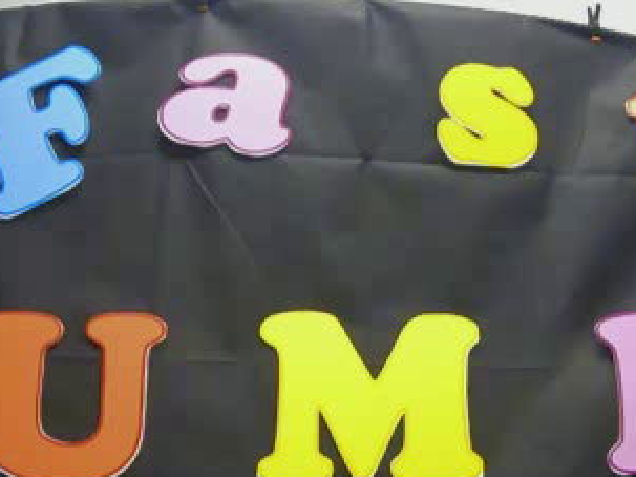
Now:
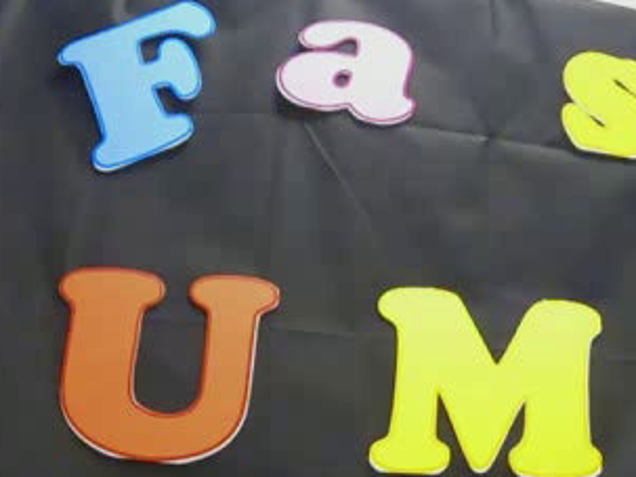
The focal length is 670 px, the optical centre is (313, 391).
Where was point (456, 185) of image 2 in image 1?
[333, 209]
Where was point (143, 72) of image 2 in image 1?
[36, 120]
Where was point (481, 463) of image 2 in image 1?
[364, 473]
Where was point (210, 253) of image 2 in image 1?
[103, 291]
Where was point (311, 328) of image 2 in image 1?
[198, 357]
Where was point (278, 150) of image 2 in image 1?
[162, 187]
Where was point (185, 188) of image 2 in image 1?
[78, 230]
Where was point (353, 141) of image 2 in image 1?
[232, 174]
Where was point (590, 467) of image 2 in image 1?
[472, 472]
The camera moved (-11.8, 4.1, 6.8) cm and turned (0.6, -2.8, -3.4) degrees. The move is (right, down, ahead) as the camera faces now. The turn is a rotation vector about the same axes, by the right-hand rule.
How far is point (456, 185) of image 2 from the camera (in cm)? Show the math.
Match in image 1: (333, 209)
Lens distortion: too large to triangulate
Depth by eye: about 95.0 cm
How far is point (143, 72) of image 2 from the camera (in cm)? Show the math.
Match in image 1: (36, 120)
Lens distortion: too large to triangulate
Depth by eye: about 93.9 cm
